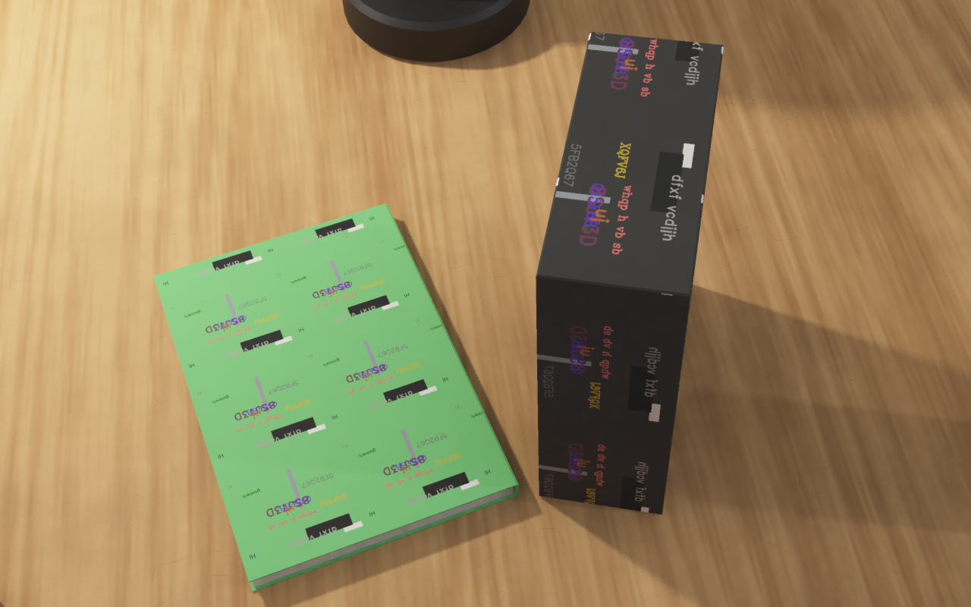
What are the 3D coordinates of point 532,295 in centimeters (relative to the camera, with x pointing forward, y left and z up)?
(81.1, -2.7, 0.5)

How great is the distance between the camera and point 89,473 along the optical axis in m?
0.75

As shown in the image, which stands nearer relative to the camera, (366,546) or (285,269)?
(366,546)

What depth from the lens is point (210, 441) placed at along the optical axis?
743mm

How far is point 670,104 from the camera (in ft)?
2.10

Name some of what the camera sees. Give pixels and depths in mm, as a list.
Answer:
- box [622, 268]: 582 mm

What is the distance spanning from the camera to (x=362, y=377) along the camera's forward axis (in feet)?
2.51

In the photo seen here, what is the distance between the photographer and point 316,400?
0.76 metres

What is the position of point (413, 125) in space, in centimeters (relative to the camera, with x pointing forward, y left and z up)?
(90.0, 4.7, 11.6)

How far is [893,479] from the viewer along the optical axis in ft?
2.38

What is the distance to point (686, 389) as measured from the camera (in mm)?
766

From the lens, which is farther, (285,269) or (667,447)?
(285,269)

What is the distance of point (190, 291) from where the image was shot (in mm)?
807

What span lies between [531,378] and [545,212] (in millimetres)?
125

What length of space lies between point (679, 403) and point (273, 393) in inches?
8.81

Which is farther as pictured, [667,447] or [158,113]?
[158,113]

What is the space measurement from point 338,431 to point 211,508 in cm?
7.8

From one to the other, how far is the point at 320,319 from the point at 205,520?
134 mm
